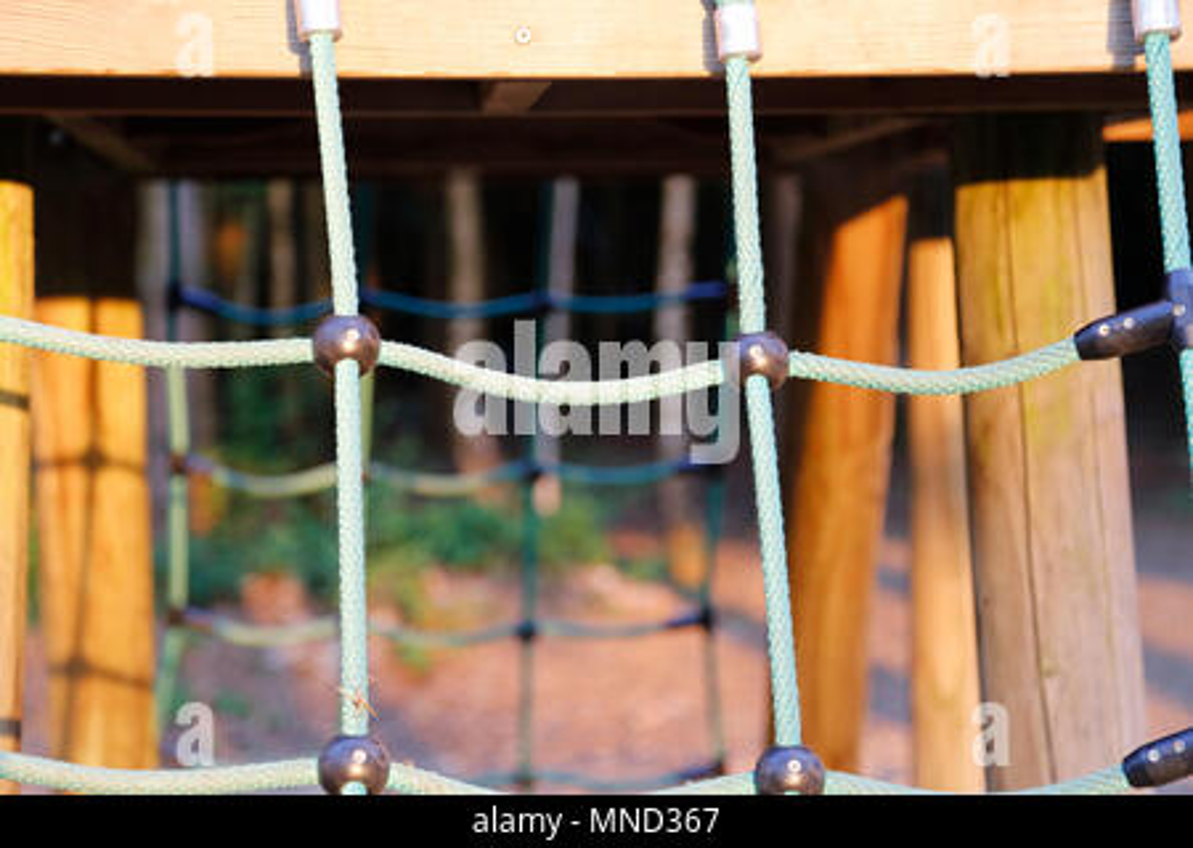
Q: Quick one: is the vertical green rope at (343, 393) under 0.11 feet wide?
A: yes
